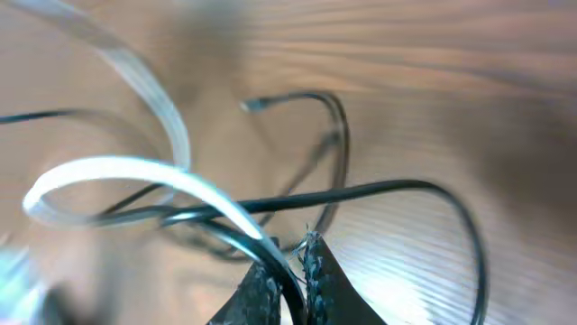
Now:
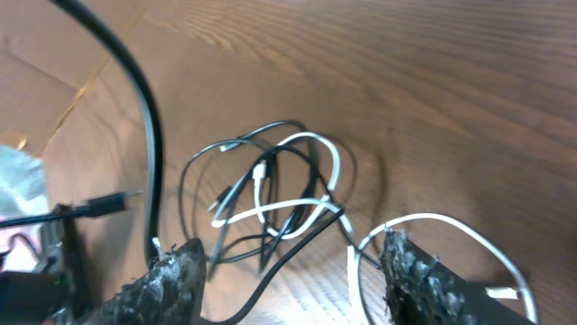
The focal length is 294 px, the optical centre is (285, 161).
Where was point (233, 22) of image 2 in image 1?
[151, 57]
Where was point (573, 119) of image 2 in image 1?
[440, 44]
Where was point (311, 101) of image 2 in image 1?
[234, 107]
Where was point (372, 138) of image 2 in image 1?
[291, 121]
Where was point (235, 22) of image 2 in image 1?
[154, 56]
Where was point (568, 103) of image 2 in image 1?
[433, 31]
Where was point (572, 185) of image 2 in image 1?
[455, 102]
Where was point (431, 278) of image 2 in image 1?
on the gripper
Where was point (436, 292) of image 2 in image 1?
on the gripper
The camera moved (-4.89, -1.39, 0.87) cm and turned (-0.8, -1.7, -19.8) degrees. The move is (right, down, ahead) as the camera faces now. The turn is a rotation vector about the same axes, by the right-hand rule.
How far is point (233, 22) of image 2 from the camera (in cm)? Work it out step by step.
Same point in image 1: (151, 57)
Lens distortion: small
With the camera's turn undone = (151, 57) rotated by (0.8, 1.7, 19.8) degrees = (204, 16)
Disparity in x = 204 - 233 = -29 px
Pixels from centre = 204 - 285 = -81 px
Depth = (focal length * move right - pixels from centre * move ahead) / disparity = (294 * (-4.89) - (-81) * 0.87) / (-29) = (-1437.66 - (-70.47)) / (-29) = -1367.19 / (-29) = 47.1 cm
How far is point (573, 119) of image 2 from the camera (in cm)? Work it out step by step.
Same point in image 1: (440, 44)
Lens distortion: small
With the camera's turn undone = (440, 44) rotated by (0.8, 1.7, 19.8) degrees = (484, 100)
Disparity in x = 484 - 573 = -89 px
Pixels from centre = 484 - 285 = 199 px
Depth = (focal length * move right - pixels from centre * move ahead) / disparity = (294 * (-4.89) - 199 * 0.87) / (-89) = (-1437.66 - 173.13) / (-89) = -1610.79 / (-89) = 18.1 cm
